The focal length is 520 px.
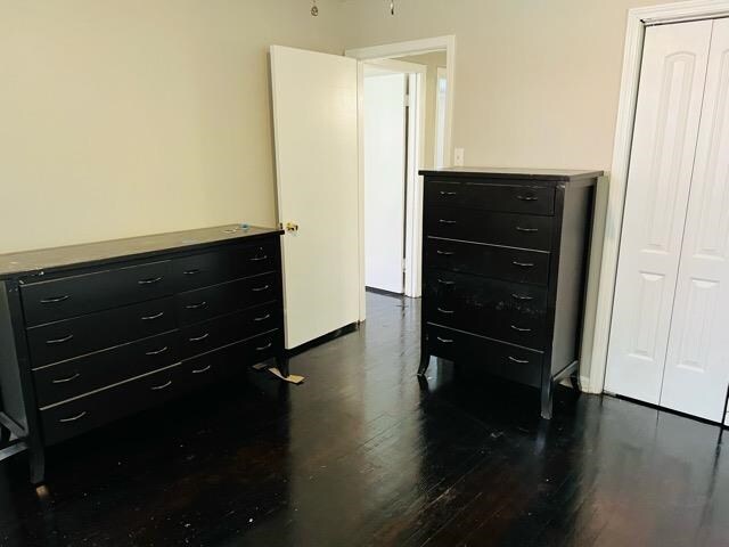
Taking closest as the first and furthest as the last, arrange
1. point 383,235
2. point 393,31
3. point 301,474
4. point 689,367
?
point 301,474
point 689,367
point 393,31
point 383,235

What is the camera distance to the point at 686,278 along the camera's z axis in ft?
8.93

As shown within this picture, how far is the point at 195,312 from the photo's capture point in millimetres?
2723

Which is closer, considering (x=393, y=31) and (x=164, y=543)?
(x=164, y=543)

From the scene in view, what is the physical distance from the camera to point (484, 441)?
2.59 m

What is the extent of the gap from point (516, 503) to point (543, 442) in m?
0.52

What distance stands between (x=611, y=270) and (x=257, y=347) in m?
2.06

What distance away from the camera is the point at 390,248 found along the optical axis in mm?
5031

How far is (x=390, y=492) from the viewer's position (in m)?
2.20

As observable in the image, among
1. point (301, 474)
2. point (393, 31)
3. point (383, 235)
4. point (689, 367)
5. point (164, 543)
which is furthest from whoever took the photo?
point (383, 235)

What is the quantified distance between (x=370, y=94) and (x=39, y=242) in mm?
3181

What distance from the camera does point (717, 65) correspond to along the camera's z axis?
2473mm

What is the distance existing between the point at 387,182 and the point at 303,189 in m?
1.49

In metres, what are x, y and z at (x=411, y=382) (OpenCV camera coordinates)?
(0.29, 0.68, 3.25)

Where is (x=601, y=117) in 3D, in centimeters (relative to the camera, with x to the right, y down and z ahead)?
(128, -84, 281)

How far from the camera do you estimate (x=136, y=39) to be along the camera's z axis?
2711 millimetres

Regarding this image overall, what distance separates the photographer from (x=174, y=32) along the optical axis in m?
2.87

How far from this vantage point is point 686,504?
2.14m

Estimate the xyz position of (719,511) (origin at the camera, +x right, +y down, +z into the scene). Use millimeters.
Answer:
(1427, 955, 2102)

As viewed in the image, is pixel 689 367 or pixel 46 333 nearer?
pixel 46 333

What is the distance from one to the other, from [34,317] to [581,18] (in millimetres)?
3015

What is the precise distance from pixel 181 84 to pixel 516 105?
1946 mm

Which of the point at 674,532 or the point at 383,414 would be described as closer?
the point at 674,532
